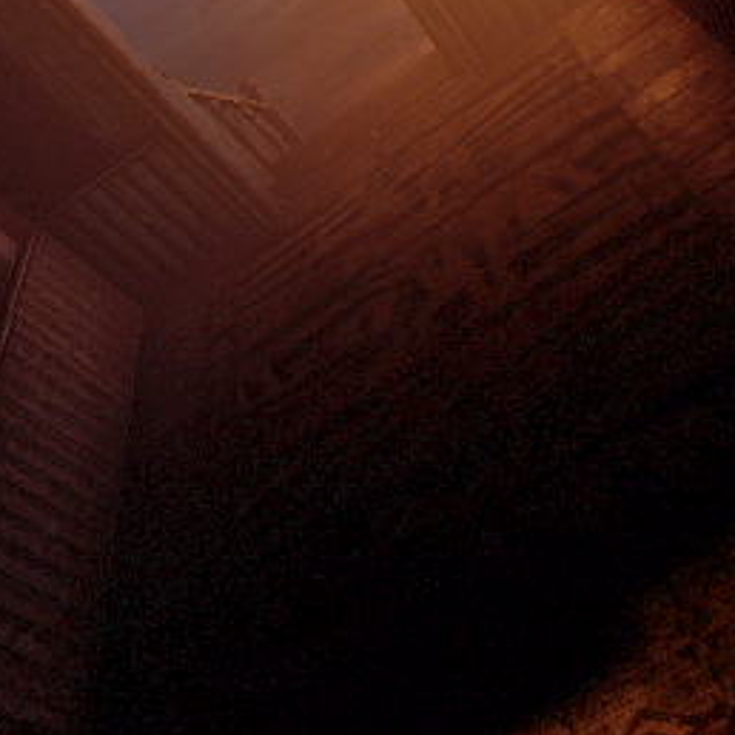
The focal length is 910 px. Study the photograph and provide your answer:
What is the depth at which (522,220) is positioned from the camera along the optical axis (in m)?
4.20

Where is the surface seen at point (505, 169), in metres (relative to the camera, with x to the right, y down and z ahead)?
(0.72, -1.03, 4.57)

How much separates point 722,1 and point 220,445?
10.2 ft

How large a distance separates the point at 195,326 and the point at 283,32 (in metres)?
6.77

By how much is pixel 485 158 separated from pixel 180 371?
82.6 inches

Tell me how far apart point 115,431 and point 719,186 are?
3427 mm

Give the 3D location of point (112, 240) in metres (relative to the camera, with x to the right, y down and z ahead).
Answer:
(-1.50, -0.81, 5.90)

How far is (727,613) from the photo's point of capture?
250 cm

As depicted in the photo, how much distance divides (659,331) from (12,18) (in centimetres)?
380

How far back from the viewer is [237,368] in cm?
500

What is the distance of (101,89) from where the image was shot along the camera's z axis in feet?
17.5

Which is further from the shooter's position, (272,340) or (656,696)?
(272,340)

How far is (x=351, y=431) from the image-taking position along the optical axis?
4.05 meters

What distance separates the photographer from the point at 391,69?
8646 millimetres

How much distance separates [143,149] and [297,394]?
1.99 metres

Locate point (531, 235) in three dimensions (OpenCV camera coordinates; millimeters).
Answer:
(766, -620, 4091)

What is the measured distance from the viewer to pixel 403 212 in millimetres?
4947

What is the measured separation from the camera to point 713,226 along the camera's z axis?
3417 millimetres

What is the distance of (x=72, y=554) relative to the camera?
4502mm
